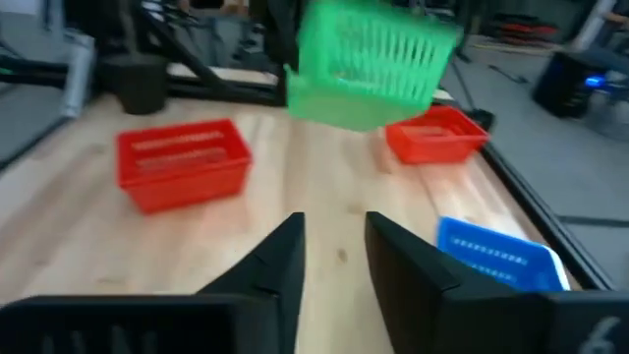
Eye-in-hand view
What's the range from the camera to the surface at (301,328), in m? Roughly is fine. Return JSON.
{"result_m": 0.29}
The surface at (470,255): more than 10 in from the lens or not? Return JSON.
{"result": true}
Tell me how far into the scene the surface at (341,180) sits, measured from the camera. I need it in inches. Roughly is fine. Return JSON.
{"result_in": 19}
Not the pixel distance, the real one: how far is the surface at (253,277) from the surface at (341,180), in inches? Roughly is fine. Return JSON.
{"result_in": 17}
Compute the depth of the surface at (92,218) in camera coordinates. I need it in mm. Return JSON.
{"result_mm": 372}
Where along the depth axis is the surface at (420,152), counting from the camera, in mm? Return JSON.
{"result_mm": 544}
